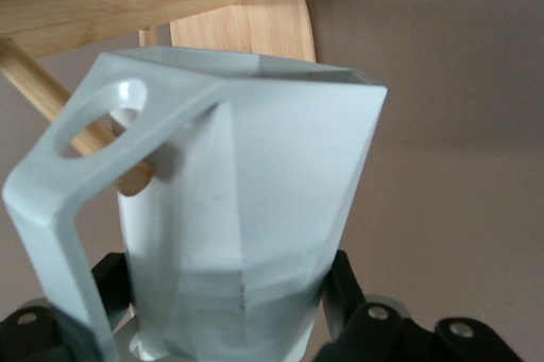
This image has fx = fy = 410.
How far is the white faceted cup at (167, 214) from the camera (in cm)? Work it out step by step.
Actual size ≈ 9.0 cm
Edge pixels: (3, 200), (343, 229)
Apparent size = √((343 - 3)² + (229 - 200)²) = 341 px
Distance = focal length · actual size / apparent size = 410 · 9.0 / 341 = 10.8 cm
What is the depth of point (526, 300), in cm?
37.7
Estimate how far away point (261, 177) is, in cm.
10.3
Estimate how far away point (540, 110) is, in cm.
31.8
